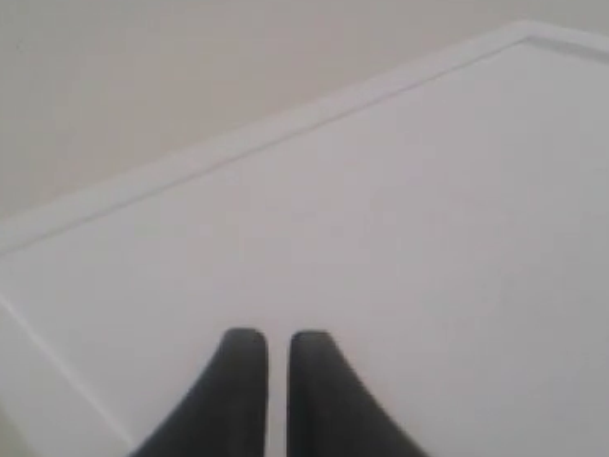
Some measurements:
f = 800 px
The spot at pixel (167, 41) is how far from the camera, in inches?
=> approximately 20.3in
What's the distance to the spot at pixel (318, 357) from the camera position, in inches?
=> approximately 4.1in
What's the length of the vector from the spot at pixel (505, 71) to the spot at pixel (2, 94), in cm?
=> approximately 28.4cm
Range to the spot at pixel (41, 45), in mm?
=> approximately 463mm
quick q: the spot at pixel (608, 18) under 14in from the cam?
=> no
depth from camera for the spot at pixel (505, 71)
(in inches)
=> approximately 17.2in
